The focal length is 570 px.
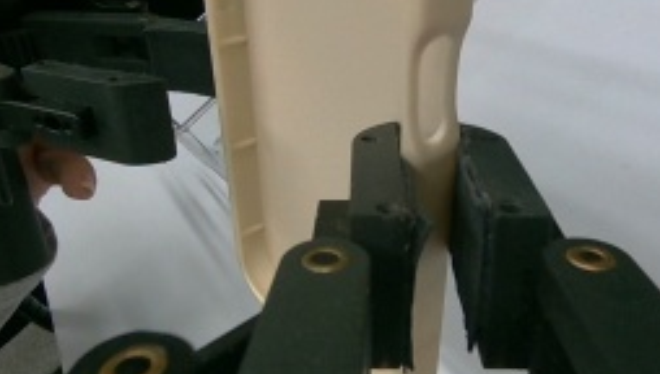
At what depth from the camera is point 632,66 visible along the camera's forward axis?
0.801 ft

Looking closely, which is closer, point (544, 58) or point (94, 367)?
point (94, 367)

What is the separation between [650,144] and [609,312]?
0.19 metres

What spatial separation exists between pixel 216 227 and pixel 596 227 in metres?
0.21

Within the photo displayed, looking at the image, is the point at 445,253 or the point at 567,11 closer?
the point at 445,253

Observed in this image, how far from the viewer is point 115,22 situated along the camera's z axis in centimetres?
19.3

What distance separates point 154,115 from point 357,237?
0.294 ft

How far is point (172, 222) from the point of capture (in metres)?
0.37

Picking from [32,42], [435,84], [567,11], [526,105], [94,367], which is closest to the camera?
[94,367]

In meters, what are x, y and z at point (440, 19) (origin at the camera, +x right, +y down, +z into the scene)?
(0.016, -0.025, 0.080)

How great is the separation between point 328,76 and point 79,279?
0.30m

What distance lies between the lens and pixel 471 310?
0.08 metres

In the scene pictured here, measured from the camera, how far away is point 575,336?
2.36 inches

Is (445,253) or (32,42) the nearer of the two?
(445,253)

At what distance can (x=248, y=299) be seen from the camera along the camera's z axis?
11.56 inches

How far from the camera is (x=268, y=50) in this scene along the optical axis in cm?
17.6

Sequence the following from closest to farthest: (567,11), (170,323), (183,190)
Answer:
(567,11) < (170,323) < (183,190)

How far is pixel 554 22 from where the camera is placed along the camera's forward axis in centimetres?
29.0

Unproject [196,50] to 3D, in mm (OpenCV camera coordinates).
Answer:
(-43, -45, 184)

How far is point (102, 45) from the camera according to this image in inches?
7.70

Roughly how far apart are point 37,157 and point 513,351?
21.4 centimetres

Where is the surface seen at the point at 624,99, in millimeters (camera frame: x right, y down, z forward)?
(130, -38, 236)

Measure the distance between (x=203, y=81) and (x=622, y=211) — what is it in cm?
16.1
